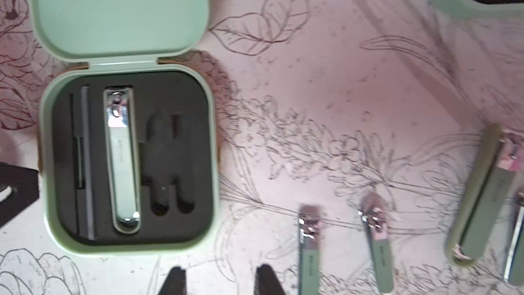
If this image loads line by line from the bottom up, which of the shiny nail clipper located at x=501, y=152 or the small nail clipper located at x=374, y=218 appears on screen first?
The small nail clipper.
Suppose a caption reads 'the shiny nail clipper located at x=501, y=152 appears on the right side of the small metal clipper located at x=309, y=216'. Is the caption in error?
No.
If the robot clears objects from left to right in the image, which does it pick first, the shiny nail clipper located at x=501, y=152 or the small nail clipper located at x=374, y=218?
The small nail clipper.
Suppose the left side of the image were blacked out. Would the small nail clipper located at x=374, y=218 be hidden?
No.
